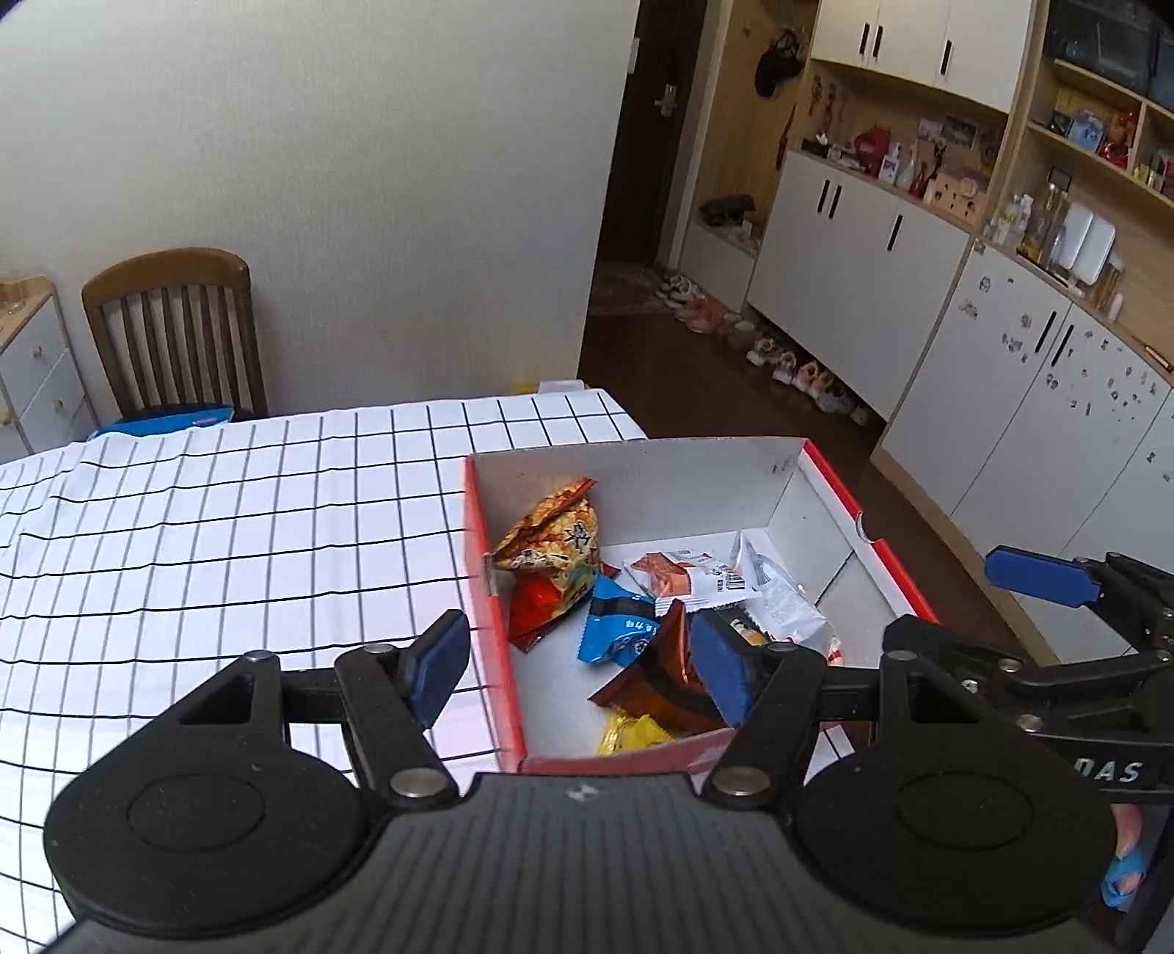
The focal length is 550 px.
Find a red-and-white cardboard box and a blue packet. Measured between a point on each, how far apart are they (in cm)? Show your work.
Red-and-white cardboard box: pixel (690, 492), depth: about 39.8 cm
Blue packet: pixel (621, 617), depth: about 32.8 cm
Offset across the image: about 9.4 cm
Depth offset = 39.8 - 32.8 = 7.0 cm
Total distance = sqrt(offset across the image^2 + depth offset^2) = sqrt(9.4^2 + 7.0^2) = 11.7 cm
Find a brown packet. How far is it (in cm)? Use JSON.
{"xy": [662, 687], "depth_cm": 26.8}
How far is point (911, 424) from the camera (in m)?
1.56
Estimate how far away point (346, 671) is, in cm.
8.9
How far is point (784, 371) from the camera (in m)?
2.05
